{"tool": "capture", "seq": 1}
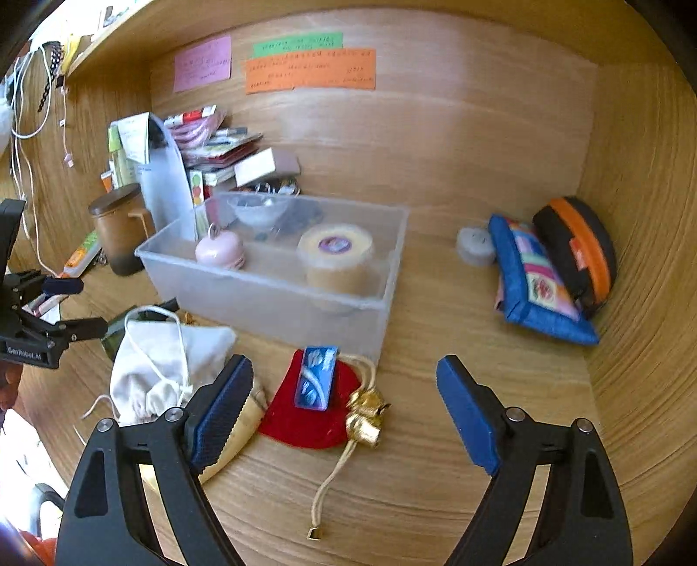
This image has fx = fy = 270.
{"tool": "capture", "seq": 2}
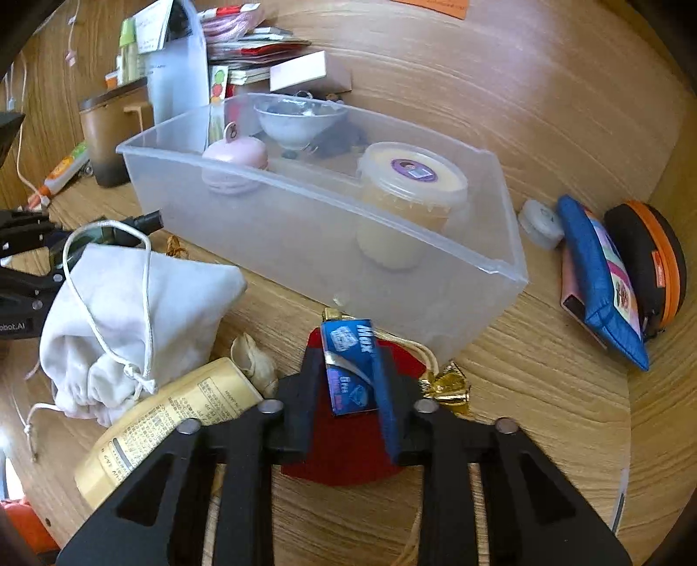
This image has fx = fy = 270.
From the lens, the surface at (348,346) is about 11.6 cm away.
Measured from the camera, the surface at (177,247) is 13.5 cm away.
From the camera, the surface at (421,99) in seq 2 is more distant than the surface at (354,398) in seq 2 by 14.8 cm.
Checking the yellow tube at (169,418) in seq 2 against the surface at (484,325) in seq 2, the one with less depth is the yellow tube at (169,418) in seq 2.
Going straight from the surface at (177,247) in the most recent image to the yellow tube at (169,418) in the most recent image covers 9.8 cm.
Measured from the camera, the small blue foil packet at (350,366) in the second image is 11.0 cm away.
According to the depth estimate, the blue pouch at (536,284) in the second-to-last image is 21.3 cm from the camera.
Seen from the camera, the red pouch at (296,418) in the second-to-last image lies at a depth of 17.2 cm.
